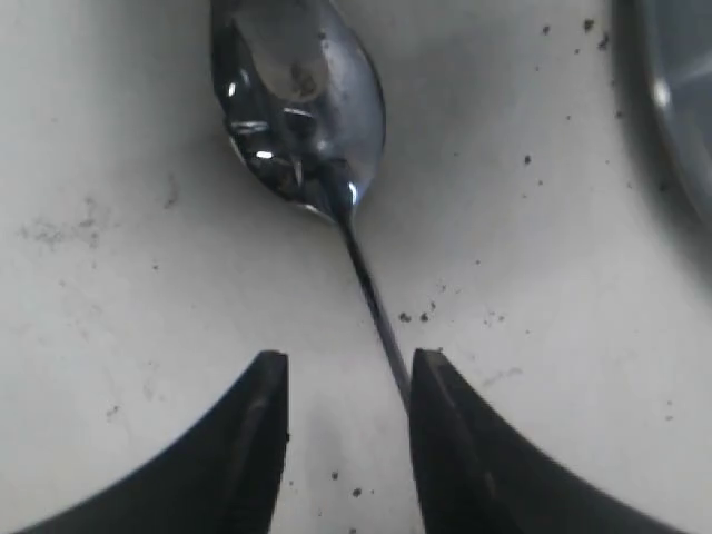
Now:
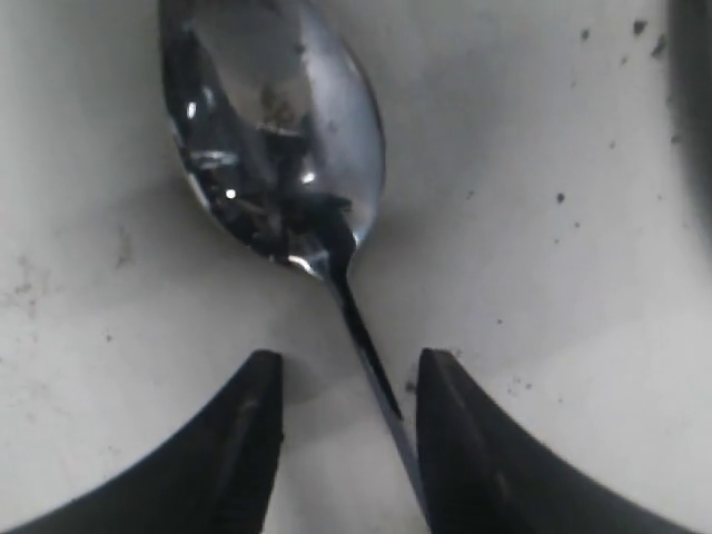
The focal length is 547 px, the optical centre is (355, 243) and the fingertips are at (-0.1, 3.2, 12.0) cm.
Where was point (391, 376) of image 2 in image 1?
[388, 308]
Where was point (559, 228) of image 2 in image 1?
[525, 185]
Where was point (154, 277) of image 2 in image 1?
[194, 218]
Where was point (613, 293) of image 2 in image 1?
[569, 240]
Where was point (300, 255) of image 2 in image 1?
[315, 204]
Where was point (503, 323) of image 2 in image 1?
[480, 263]
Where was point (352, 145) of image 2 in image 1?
[360, 111]
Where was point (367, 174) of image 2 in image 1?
[371, 137]
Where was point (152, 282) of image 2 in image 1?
[193, 222]
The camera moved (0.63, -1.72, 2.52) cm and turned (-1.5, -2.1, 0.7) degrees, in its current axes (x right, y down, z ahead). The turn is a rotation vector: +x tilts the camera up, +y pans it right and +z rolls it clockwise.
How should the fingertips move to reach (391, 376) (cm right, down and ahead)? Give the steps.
Match in image 1: (388, 308)
Lens distortion: small
With the camera's turn undone = (388, 308) rotated by (1.5, 2.1, -0.7) degrees = (409, 293)
Shift in y = 293 - 376 = -83 px
Pixels from centre = 293 - 243 = 50 px
Depth = (focal length · move down - pixels from centre · move ahead) / shift = (547 · (-1.72) - 50 · 2.52) / (-83) = (-940.84 - 126) / (-83) = -1066.84 / (-83) = 12.9 cm
Right of the camera = (x - centre x) · depth / focal length = (391 - 355) · 12.9 / 547 = 0.8 cm
Down from the camera = (y - centre y) · depth / focal length = (376 - 243) · 12.9 / 547 = 3.1 cm
From the fingertips = (right, down, depth) - fingertips = (0.8, 3.1, 12.9) - (-0.1, 3.2, 12.0) = (0.9, -0.1, 0.9) cm
Is that point where the fingertips would close? maybe
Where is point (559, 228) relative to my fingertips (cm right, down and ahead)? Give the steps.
Match in image 1: (525, 185)
Lens distortion: small
With the camera's turn undone = (525, 185) rotated by (1.5, 2.1, -0.7) degrees = (547, 167)
Shift in y = 167 - 228 = -61 px
Pixels from centre = 167 - 243 = -76 px
Depth = (focal length · move down - pixels from centre · move ahead) / shift = (547 · (-1.72) - (-76) · 2.52) / (-61) = (-940.84 - (-191.52)) / (-61) = -749.32 / (-61) = 12.3 cm
Right of the camera = (x - centre x) · depth / focal length = (559 - 355) · 12.3 / 547 = 4.6 cm
Down from the camera = (y - centre y) · depth / focal length = (228 - 243) · 12.3 / 547 = -0.3 cm
From the fingertips = (right, down, depth) - fingertips = (4.6, -0.3, 12.3) - (-0.1, 3.2, 12.0) = (4.7, -3.5, 0.3) cm
Is that point where the fingertips would close? no
